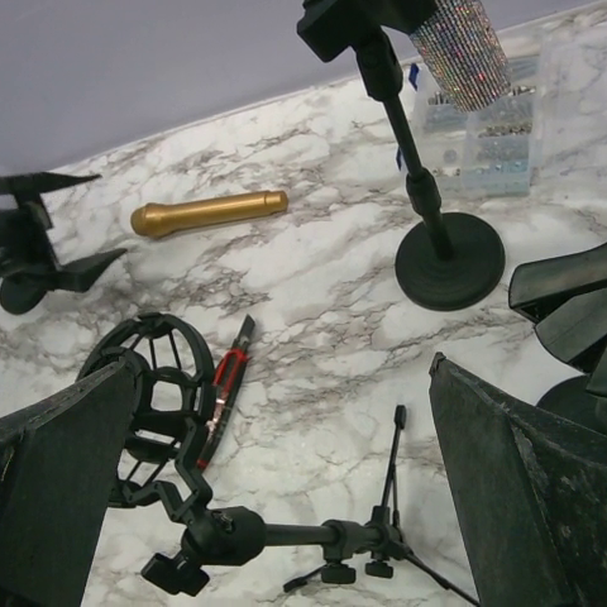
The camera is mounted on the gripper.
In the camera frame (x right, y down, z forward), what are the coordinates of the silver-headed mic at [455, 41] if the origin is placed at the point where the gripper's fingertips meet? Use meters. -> 0.088, -0.160, 0.111
